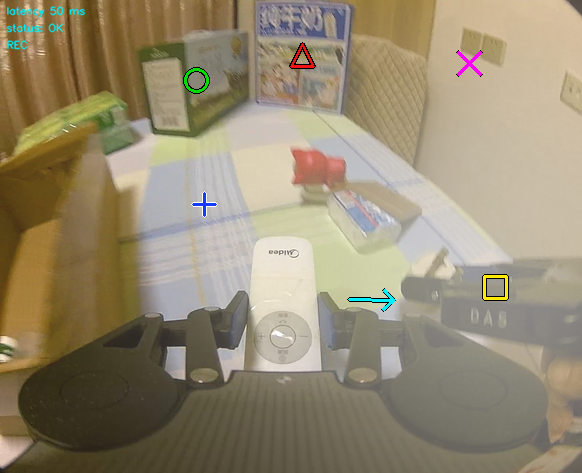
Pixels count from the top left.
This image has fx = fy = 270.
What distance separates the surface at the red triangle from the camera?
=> Around 53 cm.
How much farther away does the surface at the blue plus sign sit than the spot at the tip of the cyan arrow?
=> Around 10 cm.
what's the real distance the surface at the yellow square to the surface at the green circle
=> Around 54 cm.
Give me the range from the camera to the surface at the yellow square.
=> Around 10 cm.
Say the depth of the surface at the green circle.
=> Around 44 cm.
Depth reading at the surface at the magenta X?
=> Around 60 cm.
